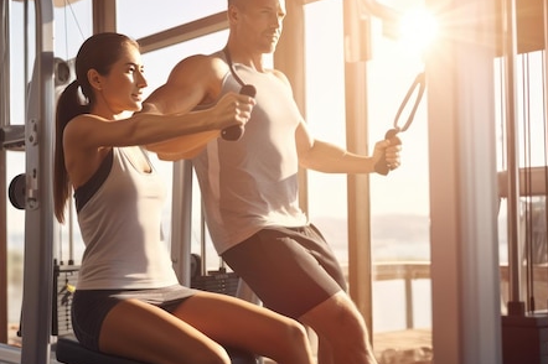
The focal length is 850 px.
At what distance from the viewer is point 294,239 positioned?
1.96 m

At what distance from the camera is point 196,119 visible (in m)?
1.74

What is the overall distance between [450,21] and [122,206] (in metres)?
1.04

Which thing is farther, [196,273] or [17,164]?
[17,164]

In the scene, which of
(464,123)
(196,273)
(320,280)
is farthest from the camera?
(196,273)

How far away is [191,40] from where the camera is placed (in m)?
4.37

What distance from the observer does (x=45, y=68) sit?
288 cm

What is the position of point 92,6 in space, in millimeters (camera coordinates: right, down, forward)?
(-1079, -1043, 5070)

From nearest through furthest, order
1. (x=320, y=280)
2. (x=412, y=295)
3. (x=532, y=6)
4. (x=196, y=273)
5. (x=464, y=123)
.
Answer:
(x=464, y=123) < (x=532, y=6) < (x=320, y=280) < (x=196, y=273) < (x=412, y=295)

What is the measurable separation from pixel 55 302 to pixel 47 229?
30 centimetres

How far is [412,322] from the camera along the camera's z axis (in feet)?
13.4

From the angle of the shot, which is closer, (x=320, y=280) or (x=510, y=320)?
(x=510, y=320)

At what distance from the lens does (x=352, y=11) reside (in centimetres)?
141

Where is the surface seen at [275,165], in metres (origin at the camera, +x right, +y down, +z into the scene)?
(0.00, -0.04, 2.02)

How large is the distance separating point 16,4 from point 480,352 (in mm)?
5133

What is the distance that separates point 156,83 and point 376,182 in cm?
167

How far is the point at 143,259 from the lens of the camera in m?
1.98

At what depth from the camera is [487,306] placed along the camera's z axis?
1153 mm

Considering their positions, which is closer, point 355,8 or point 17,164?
point 355,8

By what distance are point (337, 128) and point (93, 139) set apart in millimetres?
1940

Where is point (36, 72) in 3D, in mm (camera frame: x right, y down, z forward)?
(-801, -370, 2881)

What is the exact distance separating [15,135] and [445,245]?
2.56 metres

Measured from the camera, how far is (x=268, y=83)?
2100 millimetres
